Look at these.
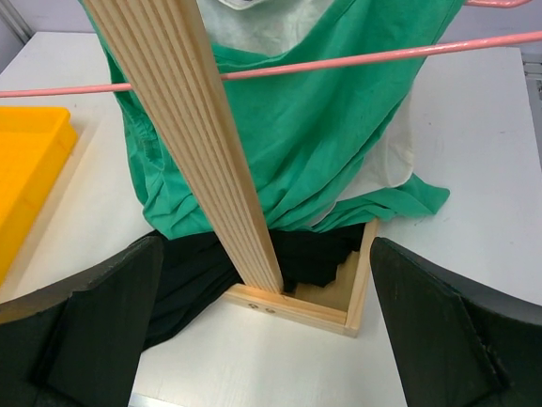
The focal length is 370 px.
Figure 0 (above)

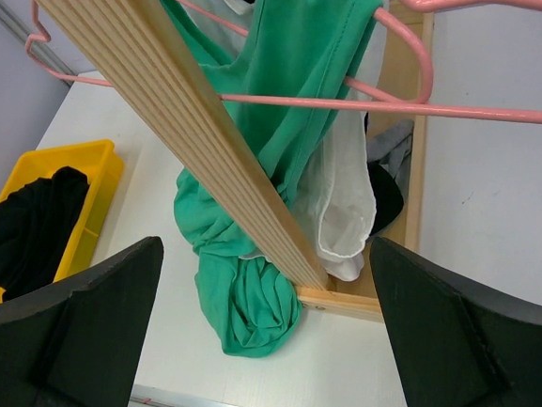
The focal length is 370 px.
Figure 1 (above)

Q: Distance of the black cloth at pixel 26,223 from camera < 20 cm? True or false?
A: False
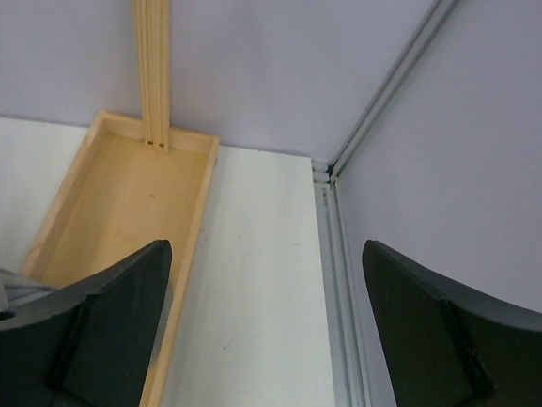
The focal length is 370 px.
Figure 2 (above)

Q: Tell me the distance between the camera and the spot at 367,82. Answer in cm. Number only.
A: 65.7
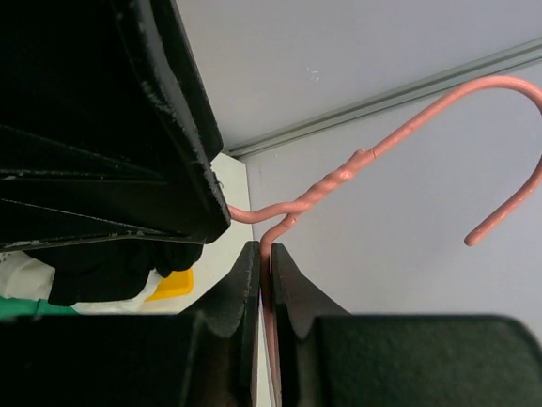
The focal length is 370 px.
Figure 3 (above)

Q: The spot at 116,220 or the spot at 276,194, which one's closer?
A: spot at 116,220
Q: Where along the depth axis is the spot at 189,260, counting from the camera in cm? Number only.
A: 40.5
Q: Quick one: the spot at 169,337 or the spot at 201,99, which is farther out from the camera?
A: spot at 201,99
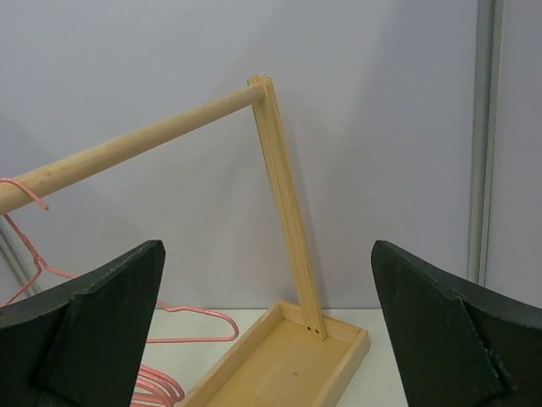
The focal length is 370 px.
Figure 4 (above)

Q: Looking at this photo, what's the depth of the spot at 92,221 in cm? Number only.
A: 92.9
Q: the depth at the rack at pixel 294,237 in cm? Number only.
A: 71.5
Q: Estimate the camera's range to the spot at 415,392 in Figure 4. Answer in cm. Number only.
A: 10.7
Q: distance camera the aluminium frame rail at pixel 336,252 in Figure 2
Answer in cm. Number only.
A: 74.6
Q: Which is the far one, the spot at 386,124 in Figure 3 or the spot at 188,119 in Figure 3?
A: spot at 386,124 in Figure 3
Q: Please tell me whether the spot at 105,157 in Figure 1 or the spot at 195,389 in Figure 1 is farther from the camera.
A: spot at 105,157 in Figure 1
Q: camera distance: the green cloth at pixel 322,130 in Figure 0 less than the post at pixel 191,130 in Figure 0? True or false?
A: False
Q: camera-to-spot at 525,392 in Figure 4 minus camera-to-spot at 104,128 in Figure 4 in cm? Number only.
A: -73.2
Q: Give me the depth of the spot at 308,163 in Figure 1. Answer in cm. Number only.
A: 31.2
